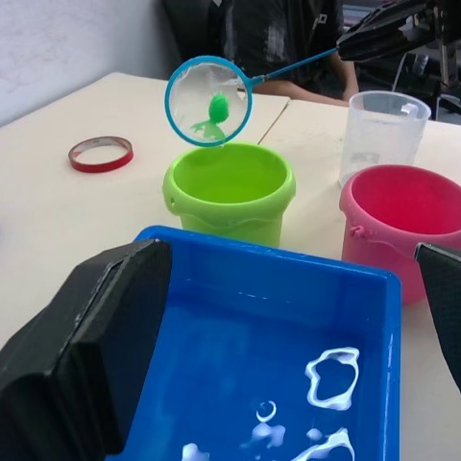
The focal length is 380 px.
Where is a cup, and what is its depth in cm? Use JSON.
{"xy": [386, 124], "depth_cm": 41.2}
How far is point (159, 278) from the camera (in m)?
0.09
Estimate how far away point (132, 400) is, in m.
0.07
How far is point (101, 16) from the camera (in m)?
0.80
